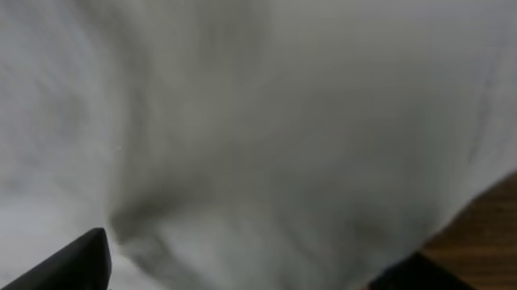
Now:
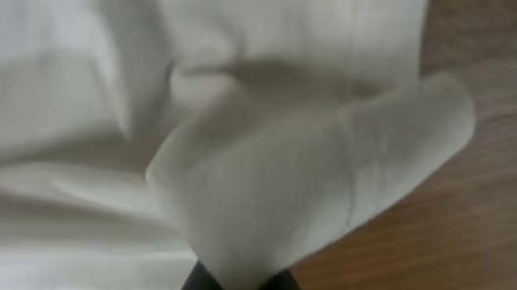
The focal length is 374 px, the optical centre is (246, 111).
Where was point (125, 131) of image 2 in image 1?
[189, 173]
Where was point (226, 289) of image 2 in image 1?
on the gripper
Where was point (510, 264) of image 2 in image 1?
out of view
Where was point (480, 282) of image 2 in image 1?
out of view
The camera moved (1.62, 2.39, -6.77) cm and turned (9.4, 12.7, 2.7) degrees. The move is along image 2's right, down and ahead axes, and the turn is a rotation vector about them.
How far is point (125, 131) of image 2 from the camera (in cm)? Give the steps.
Same point in image 1: (189, 173)
Lens distortion: small
Without the rotation = (189, 173) rotated by (-9.4, -12.7, -2.7) degrees = (100, 250)
Disparity in y = 250 - 131 = 119 px
Pixels from centre = 250 - 111 = 139 px
Depth = (focal length × move down - pixels from centre × move ahead) / disparity = (374 × 2.39 - 139 × (-6.77)) / 119 = (893.86 - (-941.03)) / 119 = 1834.89 / 119 = 15.4 cm
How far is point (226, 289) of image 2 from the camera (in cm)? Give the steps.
Same point in image 1: it moves with the camera, so can't triangulate
Depth ≈ 6.7 cm
